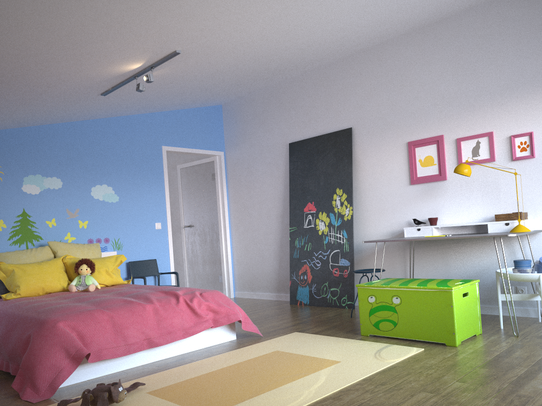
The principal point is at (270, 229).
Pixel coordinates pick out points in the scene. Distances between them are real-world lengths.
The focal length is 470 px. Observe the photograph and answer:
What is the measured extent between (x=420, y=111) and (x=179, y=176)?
4.01m

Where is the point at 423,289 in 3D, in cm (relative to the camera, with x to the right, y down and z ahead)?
(111, 44, 342)

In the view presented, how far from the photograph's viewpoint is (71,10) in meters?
2.23

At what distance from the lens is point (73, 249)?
488cm

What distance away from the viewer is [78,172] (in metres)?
5.30

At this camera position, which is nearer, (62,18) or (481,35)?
(62,18)

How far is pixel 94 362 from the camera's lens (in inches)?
119

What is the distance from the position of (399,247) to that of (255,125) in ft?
8.78

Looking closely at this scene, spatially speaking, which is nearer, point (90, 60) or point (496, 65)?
point (90, 60)

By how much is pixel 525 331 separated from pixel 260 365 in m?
2.07

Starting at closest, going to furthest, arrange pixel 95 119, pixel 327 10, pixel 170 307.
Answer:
pixel 327 10, pixel 170 307, pixel 95 119

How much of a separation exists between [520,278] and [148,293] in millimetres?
2853

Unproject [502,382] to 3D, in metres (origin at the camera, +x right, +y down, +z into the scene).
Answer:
(1.23, 0.82, 2.50)

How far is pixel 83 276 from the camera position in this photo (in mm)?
4475

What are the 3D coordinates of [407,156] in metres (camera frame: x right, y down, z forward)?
(1.41, -0.75, 4.82)

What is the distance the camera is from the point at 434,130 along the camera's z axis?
4.61 meters

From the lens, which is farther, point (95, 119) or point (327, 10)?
point (95, 119)

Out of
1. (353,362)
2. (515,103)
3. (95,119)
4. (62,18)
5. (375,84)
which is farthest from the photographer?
(95,119)

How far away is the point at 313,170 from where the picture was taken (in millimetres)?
5614

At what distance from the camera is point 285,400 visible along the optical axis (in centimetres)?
244

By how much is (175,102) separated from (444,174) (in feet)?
10.5

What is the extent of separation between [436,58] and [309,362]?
3.23 metres

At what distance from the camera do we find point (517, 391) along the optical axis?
235cm
